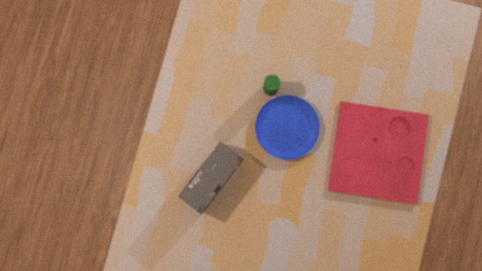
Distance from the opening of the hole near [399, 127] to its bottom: 0.2 inches
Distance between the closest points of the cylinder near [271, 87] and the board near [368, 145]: 5.1 inches
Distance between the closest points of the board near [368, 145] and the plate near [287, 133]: 1.4 inches
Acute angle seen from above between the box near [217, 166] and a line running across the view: 53°
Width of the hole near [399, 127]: 1.7 inches
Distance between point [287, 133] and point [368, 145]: 6.5 inches
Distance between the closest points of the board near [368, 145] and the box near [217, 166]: 7.0 inches
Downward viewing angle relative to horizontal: 85°
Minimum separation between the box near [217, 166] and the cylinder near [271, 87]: 5.3 inches
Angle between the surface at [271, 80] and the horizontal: 0°
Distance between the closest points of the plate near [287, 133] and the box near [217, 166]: 1.7 inches
